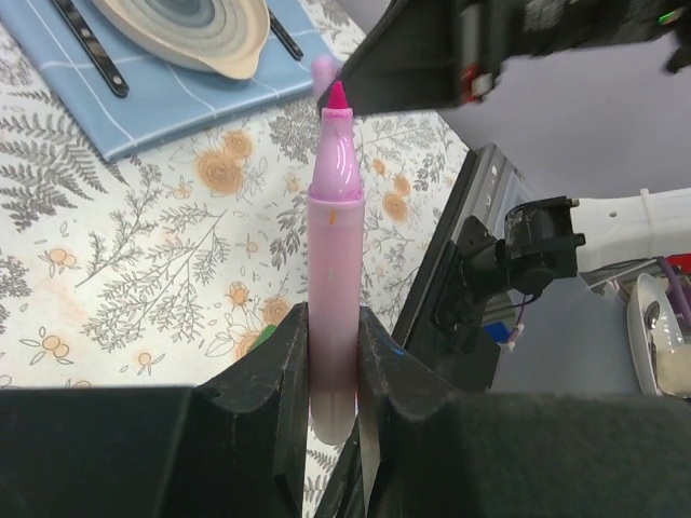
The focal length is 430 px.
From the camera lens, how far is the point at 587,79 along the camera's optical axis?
0.588 m

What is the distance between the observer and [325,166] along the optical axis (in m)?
0.099

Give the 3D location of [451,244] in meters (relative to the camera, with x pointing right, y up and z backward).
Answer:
(0.148, 0.024, -0.546)

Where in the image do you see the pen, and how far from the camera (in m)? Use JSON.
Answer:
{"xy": [333, 217], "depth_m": 0.100}

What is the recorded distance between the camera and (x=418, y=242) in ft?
1.707

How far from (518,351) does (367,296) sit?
0.256m

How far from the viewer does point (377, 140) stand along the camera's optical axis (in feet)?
1.783

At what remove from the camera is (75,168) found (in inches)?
12.51

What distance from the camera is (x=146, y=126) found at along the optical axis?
35.2cm

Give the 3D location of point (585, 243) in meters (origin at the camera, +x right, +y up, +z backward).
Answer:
(0.244, 0.019, -0.412)

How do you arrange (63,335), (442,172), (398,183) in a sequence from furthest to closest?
(442,172)
(398,183)
(63,335)

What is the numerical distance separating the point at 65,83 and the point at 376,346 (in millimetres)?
355

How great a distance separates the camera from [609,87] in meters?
0.586

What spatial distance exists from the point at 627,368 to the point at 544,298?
24.1 cm

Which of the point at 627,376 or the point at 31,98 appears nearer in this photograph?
the point at 31,98

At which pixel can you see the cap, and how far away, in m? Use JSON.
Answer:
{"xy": [321, 69], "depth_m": 0.255}

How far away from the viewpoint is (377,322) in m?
0.122

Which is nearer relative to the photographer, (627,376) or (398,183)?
(398,183)

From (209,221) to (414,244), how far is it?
25.1 centimetres
